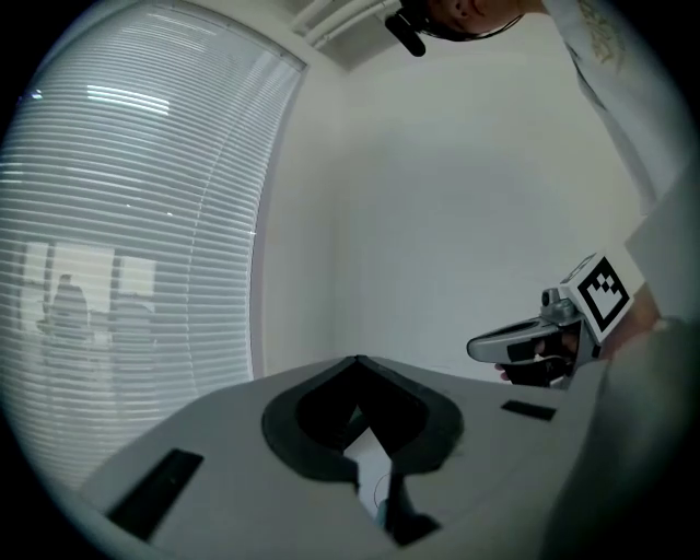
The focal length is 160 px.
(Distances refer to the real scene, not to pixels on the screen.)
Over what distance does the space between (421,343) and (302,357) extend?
1.159 feet

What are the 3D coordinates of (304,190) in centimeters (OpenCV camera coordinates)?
(-16.3, -30.8, 52.5)

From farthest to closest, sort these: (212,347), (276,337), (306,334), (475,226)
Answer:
(306,334) > (276,337) > (475,226) > (212,347)

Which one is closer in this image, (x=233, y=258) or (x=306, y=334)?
(x=233, y=258)

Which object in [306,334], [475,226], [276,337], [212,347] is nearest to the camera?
[212,347]

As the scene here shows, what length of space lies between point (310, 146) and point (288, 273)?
0.522 metres

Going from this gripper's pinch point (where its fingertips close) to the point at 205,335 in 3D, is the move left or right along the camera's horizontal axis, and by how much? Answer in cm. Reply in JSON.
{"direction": "left", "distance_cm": 34.3}

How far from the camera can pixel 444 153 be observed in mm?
391

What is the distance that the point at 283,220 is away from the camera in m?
0.464

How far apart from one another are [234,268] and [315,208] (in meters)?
0.340

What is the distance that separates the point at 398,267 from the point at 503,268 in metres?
0.269

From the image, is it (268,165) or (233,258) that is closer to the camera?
(233,258)

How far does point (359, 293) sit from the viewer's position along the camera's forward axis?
541 millimetres

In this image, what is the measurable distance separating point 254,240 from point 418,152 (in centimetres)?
57.3

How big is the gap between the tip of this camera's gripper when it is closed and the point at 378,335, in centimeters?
39.8

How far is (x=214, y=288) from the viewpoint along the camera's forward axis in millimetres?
325

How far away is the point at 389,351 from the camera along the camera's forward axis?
454mm

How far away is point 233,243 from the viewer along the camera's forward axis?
36.5 centimetres

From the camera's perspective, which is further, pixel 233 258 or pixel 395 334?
pixel 395 334

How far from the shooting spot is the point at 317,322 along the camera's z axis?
53.4 centimetres

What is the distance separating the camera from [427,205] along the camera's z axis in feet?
1.391

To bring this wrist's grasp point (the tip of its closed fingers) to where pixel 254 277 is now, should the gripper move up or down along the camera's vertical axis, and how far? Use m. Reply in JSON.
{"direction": "up", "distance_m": 0.057}

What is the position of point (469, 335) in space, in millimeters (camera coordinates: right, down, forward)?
(280, 134, 331)

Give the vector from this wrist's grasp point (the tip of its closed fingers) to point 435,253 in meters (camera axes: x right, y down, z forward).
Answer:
(0.213, -0.120, 0.292)

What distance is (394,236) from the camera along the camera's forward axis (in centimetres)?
48.1

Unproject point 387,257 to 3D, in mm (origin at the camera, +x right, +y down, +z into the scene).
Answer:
(110, -64, 489)

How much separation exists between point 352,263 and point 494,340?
47.2cm
